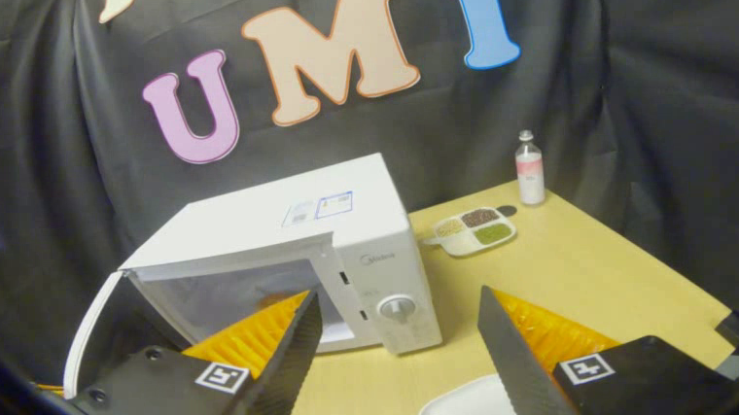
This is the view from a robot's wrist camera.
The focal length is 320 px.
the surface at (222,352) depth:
9.1 cm
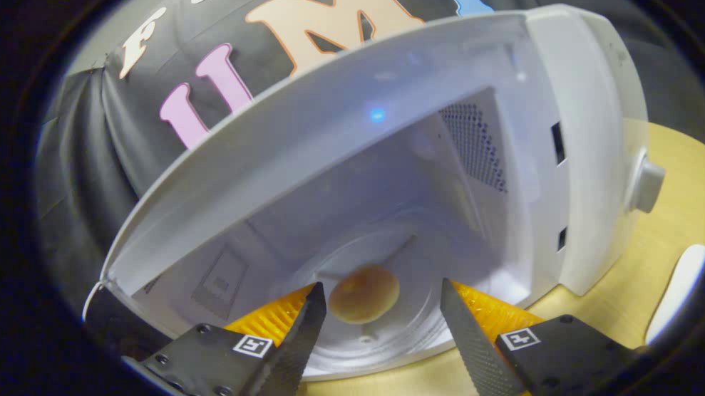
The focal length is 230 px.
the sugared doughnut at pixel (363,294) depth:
23.5 cm
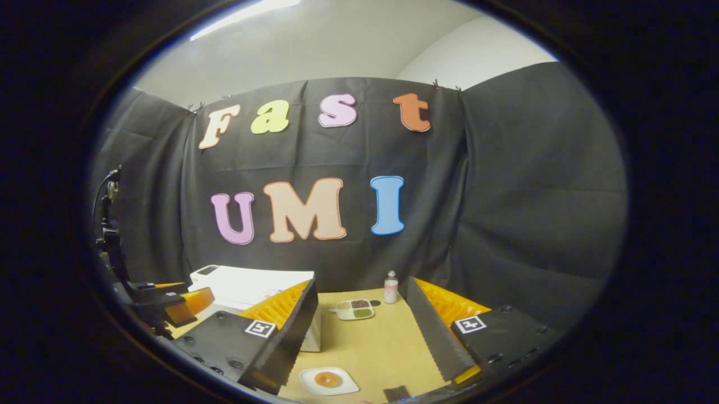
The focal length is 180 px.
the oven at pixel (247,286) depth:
44.6 cm
